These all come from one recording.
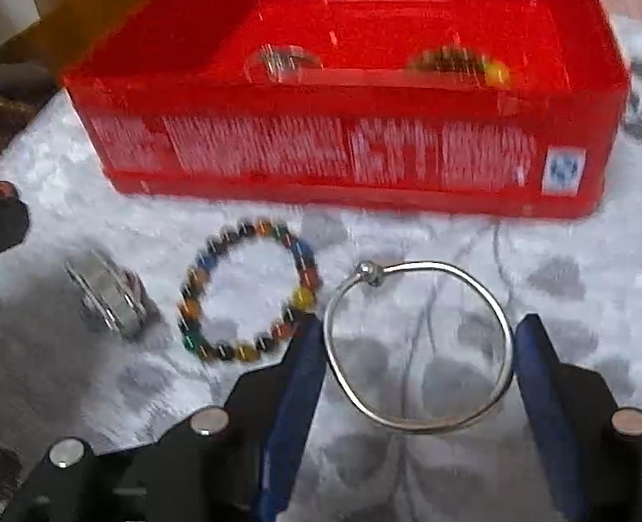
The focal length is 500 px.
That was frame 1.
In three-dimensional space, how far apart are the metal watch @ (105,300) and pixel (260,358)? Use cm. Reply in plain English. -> ~7.0 centimeters
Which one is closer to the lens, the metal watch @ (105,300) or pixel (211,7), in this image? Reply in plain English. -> The closer one is the metal watch @ (105,300).
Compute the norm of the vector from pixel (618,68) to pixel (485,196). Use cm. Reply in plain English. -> 7.4 centimeters
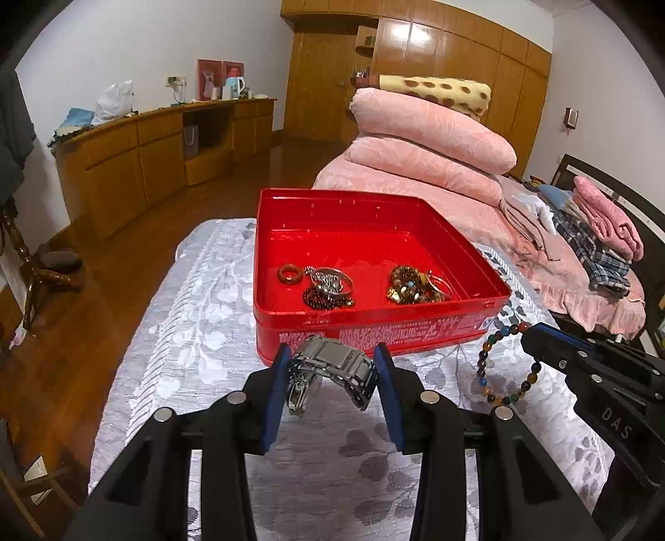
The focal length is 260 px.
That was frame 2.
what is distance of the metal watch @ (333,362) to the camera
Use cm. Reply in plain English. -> The camera is 10.4 centimeters from the metal watch @ (333,362).
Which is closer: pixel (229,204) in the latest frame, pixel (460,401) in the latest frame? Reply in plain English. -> It looks like pixel (460,401) in the latest frame is nearer.
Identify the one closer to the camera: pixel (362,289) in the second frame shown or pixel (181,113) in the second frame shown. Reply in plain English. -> Pixel (362,289) in the second frame shown.
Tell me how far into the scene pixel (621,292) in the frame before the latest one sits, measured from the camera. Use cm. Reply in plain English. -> 16.9 centimeters or so.
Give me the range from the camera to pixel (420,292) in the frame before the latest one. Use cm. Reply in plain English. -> About 18.7 centimeters from the camera.
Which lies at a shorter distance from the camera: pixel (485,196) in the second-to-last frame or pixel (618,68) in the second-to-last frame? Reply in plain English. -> Pixel (618,68) in the second-to-last frame is the nearer one.
